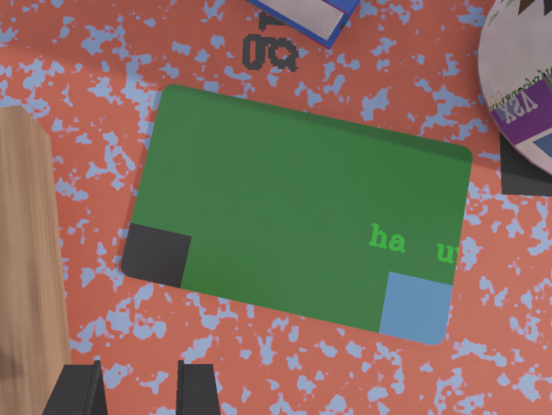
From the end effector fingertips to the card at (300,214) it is 7.0 cm.
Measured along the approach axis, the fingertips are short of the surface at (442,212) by 6.1 cm.
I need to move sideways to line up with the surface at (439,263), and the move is 7.3 cm right.
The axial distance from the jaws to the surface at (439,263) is 5.2 cm.
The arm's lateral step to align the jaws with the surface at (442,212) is 7.4 cm right.
